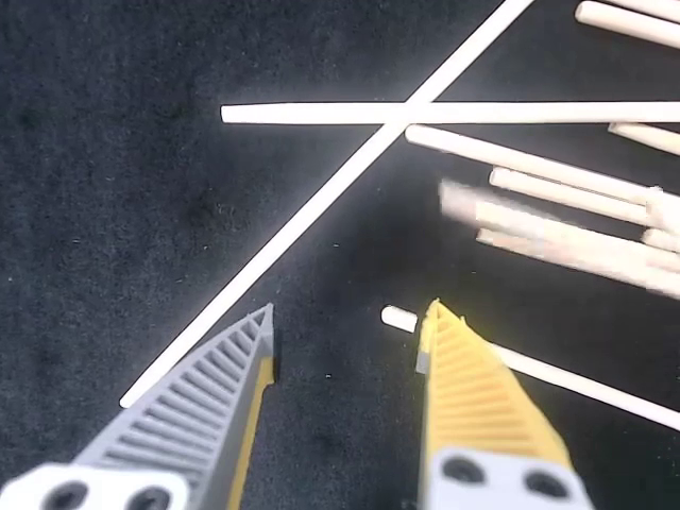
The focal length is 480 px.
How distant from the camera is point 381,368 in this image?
0.534 feet

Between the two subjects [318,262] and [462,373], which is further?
[318,262]

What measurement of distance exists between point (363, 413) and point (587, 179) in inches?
4.10

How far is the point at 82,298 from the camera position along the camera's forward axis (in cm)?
16.0

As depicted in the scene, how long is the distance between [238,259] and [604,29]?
132mm

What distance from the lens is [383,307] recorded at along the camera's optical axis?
0.16 meters

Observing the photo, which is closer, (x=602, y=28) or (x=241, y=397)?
(x=241, y=397)

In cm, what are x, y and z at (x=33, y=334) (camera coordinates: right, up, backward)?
(-9.8, -2.9, -16.2)

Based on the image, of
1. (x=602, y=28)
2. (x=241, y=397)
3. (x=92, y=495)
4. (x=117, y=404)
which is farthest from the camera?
(x=117, y=404)

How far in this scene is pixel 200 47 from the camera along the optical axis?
14.6 centimetres

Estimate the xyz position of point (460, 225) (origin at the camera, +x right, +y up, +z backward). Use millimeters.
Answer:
(42, 7, -155)

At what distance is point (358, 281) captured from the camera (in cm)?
15.8

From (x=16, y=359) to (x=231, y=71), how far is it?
12.0cm

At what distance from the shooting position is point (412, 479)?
170mm

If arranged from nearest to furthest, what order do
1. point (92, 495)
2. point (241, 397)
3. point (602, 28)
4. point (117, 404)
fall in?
point (92, 495), point (241, 397), point (602, 28), point (117, 404)

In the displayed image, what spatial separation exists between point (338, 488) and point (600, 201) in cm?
12.9

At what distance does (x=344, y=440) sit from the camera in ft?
0.55

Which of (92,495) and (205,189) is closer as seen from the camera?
(92,495)

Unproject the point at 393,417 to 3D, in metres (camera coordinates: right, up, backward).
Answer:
(0.023, -0.058, -0.166)

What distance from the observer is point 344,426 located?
0.17 meters

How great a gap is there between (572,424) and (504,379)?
0.09 meters

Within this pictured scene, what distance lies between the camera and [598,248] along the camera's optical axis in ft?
0.51
